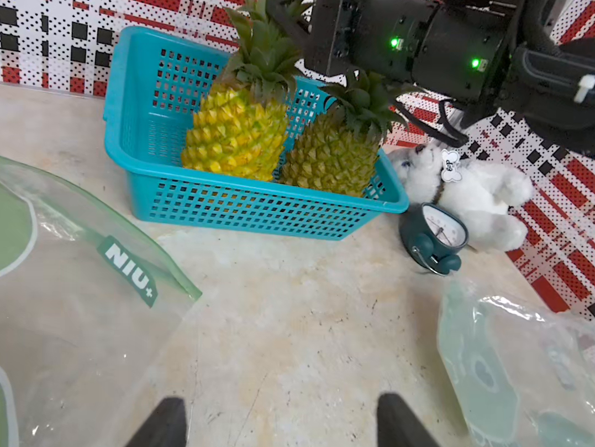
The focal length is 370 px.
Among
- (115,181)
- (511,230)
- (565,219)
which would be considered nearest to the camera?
(115,181)

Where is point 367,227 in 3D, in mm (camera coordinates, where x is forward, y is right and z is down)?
(589, 107, 4)

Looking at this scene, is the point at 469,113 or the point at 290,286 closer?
the point at 469,113

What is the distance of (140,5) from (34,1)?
0.125 metres

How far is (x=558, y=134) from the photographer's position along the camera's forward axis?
236 millimetres

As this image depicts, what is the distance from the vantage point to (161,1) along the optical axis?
1.595 ft

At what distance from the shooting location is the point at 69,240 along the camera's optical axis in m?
0.277

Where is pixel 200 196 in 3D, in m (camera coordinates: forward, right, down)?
(0.383, -0.101, -0.027)

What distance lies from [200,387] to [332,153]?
26.5cm

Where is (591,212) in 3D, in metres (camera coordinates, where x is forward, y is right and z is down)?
(0.681, 0.514, -0.019)

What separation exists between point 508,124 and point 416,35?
2.101 feet

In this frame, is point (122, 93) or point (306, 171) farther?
point (306, 171)

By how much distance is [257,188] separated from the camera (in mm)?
367

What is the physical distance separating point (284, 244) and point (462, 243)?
0.279 meters

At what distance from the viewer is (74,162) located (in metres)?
0.419

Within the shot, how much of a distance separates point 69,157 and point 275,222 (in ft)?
0.831

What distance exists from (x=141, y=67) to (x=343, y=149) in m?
0.295

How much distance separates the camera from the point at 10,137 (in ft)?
1.317

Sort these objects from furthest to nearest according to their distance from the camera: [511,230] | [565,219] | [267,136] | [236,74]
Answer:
[565,219] > [511,230] > [267,136] > [236,74]

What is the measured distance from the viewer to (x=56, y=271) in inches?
10.12

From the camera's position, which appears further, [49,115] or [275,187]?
[49,115]

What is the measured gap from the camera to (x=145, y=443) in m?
0.077

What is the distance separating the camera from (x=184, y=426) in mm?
100
